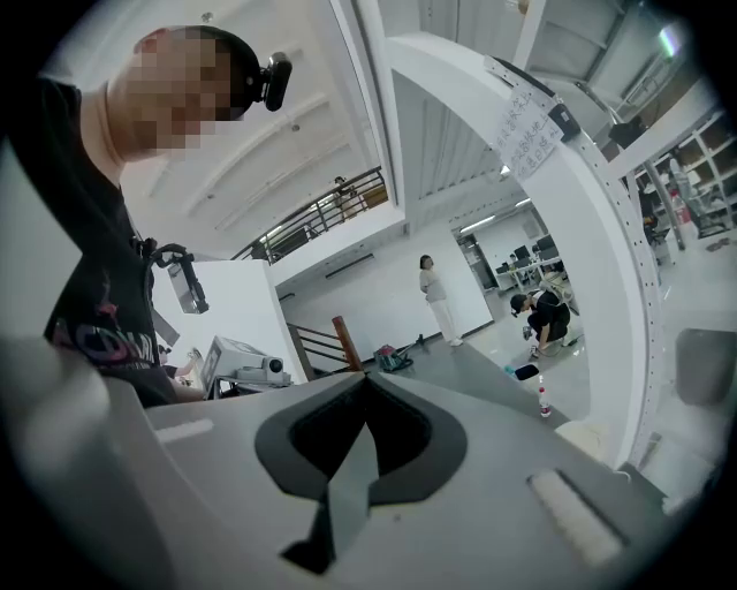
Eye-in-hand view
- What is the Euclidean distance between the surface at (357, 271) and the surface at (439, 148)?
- I'd say 295cm.
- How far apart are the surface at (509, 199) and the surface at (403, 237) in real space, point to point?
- Roughly 354cm in a straight line.
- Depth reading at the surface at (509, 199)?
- It's about 391cm away.
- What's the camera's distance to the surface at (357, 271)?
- Around 411cm.
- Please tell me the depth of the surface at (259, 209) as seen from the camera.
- Estimated at 393cm.
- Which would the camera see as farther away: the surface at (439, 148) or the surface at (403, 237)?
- I'd go with the surface at (403, 237).
